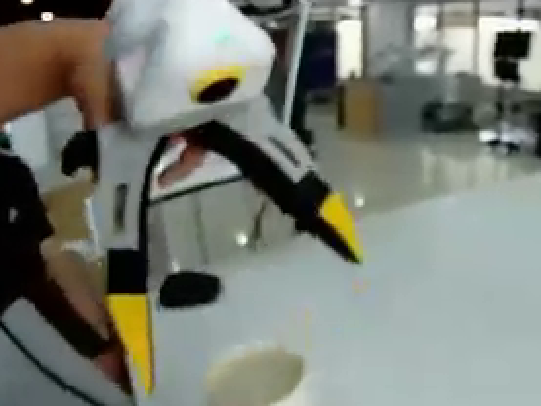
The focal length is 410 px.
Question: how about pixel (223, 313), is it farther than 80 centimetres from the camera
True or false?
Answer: false

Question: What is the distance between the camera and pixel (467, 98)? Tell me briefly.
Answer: 472.8 centimetres or so.

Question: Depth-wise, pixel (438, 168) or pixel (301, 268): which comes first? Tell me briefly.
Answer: Pixel (301, 268) is in front.

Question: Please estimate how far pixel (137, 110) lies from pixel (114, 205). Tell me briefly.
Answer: Roughly 5.3 centimetres in a straight line.

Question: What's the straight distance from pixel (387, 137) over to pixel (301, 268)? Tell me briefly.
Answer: Around 472.5 centimetres, point to point.

